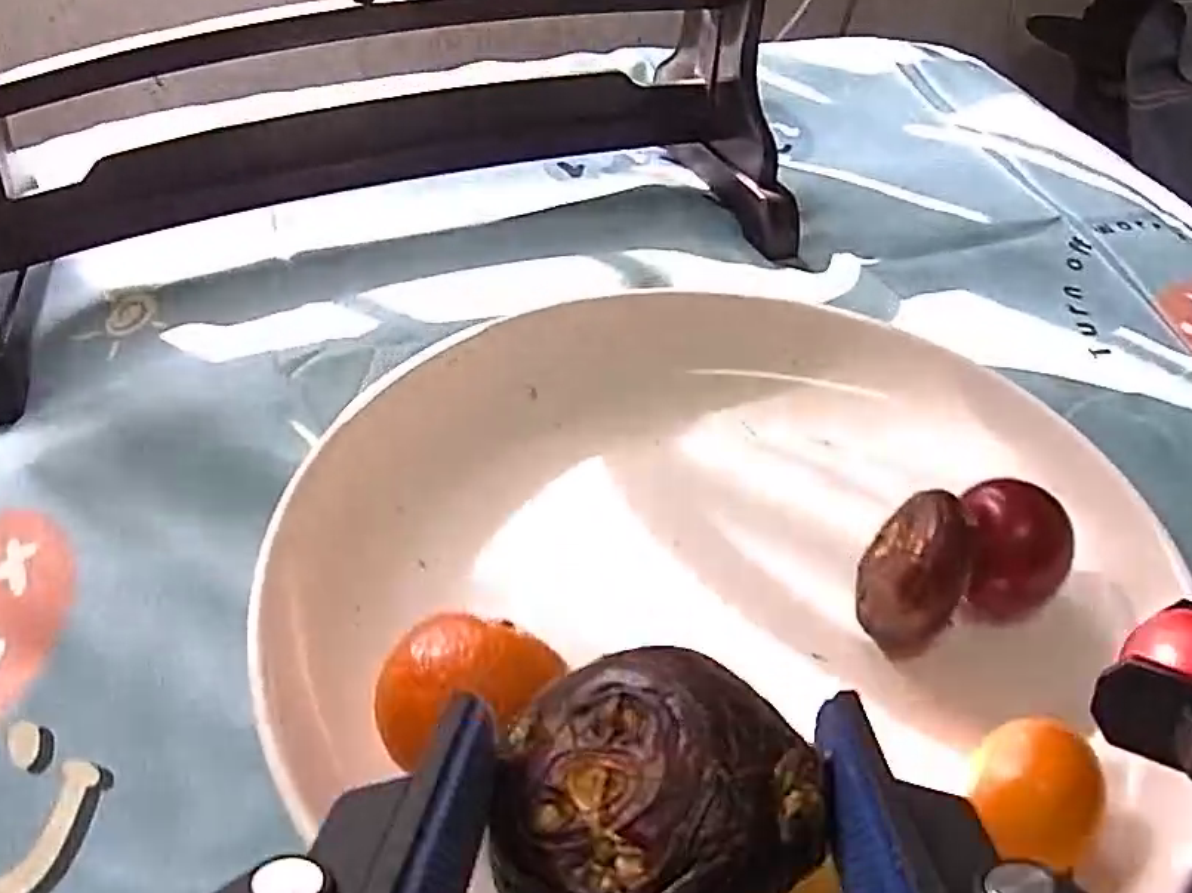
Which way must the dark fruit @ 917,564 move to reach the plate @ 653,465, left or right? Left.
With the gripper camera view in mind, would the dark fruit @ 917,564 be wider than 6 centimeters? No.
